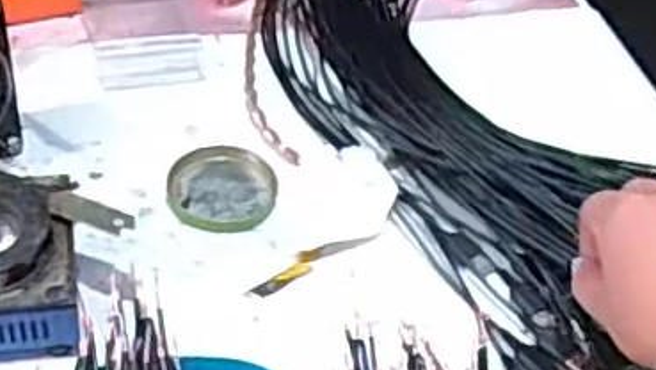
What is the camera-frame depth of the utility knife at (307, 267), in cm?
60.6
